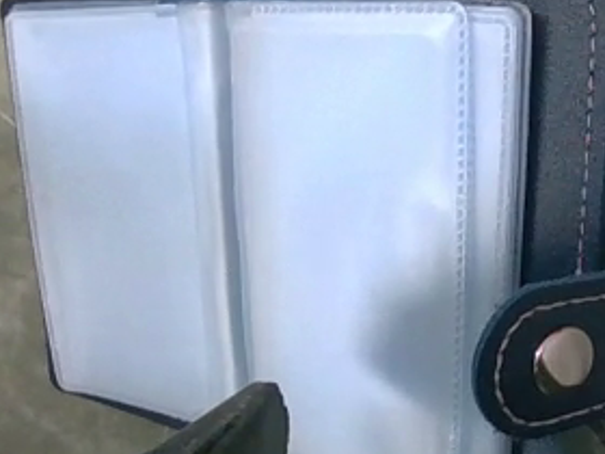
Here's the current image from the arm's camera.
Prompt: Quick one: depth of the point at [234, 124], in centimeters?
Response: 18.2 centimeters

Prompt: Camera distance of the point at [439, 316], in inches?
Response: 6.0 inches

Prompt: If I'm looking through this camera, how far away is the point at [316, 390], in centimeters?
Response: 17.7 centimeters

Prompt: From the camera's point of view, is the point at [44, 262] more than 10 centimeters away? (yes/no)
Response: yes

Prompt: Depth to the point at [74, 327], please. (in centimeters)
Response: 23.6 centimeters

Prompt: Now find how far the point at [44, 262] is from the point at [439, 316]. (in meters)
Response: 0.124 meters

